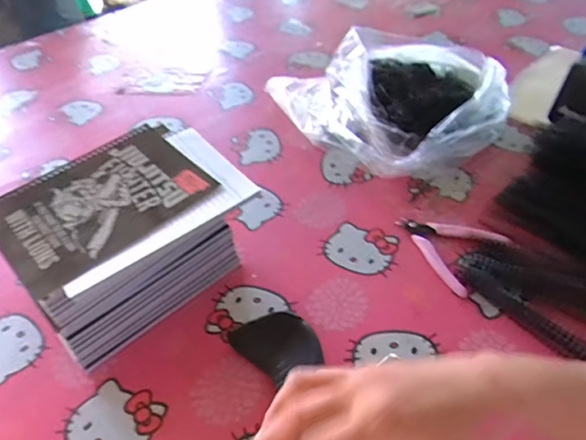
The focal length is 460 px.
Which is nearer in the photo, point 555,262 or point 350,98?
point 555,262

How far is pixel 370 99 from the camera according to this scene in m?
0.701

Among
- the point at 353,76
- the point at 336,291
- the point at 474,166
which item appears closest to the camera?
the point at 336,291

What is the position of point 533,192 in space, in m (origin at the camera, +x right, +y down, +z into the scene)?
(0.296, -0.034, 0.571)

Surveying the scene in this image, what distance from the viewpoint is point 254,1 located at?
1154 millimetres

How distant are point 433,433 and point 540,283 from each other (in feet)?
1.095

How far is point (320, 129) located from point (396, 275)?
263 millimetres

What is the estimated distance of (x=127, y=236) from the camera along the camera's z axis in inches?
16.93

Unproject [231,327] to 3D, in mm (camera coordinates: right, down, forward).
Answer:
(-66, 115, 493)

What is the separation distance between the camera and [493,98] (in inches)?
26.00

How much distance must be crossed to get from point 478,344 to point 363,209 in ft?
0.691

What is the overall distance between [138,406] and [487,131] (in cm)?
55.4

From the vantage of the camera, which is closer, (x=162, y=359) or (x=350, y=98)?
(x=162, y=359)

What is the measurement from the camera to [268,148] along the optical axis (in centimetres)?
69.0

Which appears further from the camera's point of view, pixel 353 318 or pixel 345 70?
pixel 345 70

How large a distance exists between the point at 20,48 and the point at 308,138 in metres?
0.695

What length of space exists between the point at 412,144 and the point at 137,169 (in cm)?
37.6

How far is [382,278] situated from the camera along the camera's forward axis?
0.526 meters

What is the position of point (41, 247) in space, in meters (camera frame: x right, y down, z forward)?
(-0.231, 0.025, 0.426)

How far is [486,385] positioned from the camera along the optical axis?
239mm

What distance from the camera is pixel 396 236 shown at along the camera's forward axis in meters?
0.562

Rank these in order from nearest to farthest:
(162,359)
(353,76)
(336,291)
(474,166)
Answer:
(162,359), (336,291), (474,166), (353,76)

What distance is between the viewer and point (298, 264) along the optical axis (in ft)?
1.800
